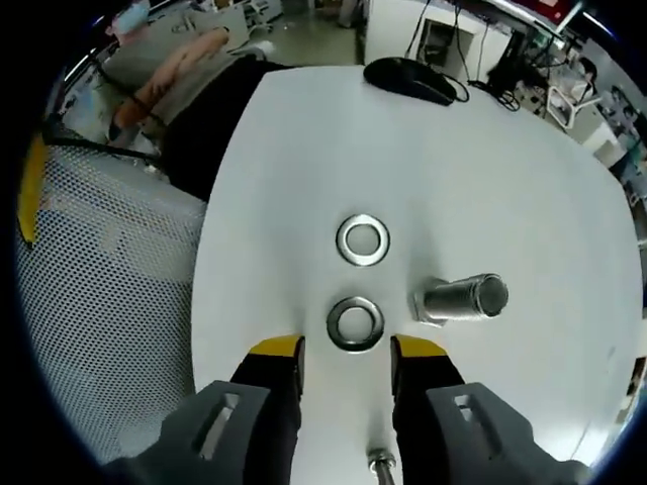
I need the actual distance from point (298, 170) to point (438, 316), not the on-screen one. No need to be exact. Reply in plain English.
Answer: The real-world distance between point (298, 170) and point (438, 316) is approximately 144 mm.
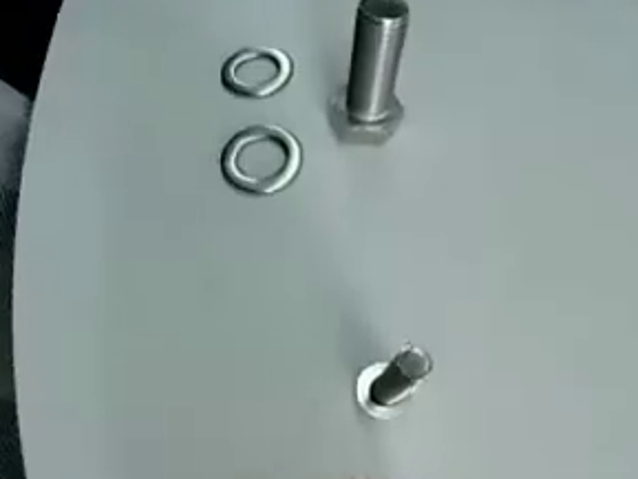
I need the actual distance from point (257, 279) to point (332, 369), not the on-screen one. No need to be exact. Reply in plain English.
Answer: The real-world distance between point (257, 279) and point (332, 369) is approximately 46 mm.
